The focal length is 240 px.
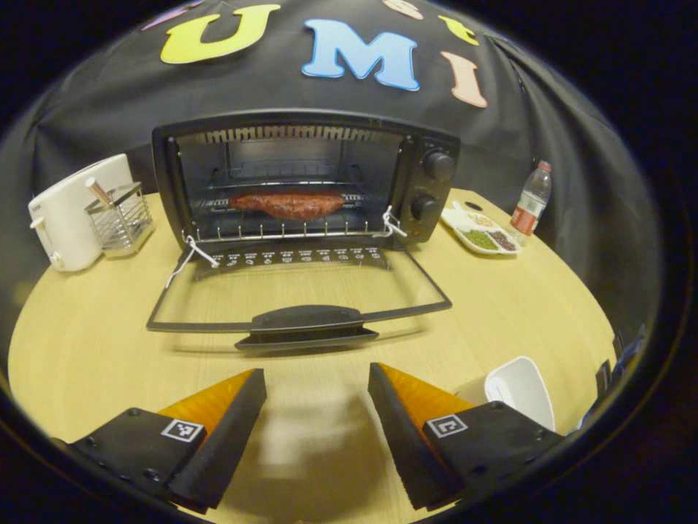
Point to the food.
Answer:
(288, 204)

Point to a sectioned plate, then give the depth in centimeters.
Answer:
(483, 237), 39.4 centimeters

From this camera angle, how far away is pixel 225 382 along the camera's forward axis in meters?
0.107

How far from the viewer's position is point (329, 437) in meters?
0.130

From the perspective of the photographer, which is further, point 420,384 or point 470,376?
point 470,376

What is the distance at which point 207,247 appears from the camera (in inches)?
9.33

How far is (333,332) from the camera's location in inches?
7.00

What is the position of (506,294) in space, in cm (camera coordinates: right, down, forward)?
(24.7, 5.3, 29.7)

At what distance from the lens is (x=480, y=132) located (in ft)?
1.959

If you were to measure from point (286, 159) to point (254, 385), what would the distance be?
44.7cm

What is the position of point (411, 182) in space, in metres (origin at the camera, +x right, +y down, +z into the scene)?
(0.078, -0.108, 0.261)

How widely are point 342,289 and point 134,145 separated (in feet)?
2.073

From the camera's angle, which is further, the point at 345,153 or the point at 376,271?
the point at 345,153

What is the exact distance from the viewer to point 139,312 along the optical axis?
182 millimetres

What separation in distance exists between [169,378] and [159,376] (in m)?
0.013

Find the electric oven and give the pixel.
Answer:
(307,177)

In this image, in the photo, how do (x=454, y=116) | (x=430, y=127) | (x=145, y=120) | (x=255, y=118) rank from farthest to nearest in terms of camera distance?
1. (x=454, y=116)
2. (x=145, y=120)
3. (x=430, y=127)
4. (x=255, y=118)

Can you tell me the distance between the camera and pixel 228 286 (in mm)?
240

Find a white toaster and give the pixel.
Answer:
[65,215]

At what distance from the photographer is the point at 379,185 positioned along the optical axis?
30.2 cm

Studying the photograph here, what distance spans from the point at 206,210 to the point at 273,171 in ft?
0.633
